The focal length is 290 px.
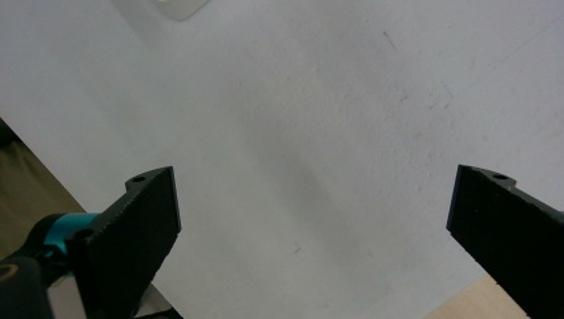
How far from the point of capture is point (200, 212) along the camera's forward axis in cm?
20.1

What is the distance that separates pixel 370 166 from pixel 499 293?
15.3 centimetres

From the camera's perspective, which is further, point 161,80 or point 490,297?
point 490,297

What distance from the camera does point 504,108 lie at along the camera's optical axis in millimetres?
193

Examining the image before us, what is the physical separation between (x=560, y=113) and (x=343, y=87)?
5.81 inches

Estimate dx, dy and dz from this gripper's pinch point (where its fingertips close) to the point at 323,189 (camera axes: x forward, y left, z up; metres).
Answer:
(0.087, -0.021, -0.012)

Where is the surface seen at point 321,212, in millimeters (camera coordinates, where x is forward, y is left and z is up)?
(201, -28, -36)

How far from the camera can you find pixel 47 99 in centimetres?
19.2

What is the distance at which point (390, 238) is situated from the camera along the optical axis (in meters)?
0.20

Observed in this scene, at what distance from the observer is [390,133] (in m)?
0.20

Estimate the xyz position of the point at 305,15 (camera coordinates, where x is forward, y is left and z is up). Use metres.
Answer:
(0.186, -0.016, 0.094)

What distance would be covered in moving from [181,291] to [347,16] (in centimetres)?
22.2

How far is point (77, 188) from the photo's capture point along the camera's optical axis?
19.9 centimetres

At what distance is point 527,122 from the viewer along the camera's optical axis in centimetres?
19.4

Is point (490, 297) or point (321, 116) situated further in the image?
point (490, 297)

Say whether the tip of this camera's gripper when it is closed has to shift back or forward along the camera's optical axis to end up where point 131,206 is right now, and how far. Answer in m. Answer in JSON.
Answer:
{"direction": "back", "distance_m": 0.039}

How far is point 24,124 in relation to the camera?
0.19 meters

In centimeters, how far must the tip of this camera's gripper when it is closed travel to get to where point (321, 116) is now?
9.1

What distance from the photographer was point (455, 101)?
0.19m

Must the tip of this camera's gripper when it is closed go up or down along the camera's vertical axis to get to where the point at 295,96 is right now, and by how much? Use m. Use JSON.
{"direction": "up", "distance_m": 0.051}

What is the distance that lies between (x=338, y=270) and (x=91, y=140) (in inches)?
7.64

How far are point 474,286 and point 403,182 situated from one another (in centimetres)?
11.0

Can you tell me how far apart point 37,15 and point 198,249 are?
0.611 ft

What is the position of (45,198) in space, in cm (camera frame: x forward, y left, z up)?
(31.4, 25.8, -4.3)
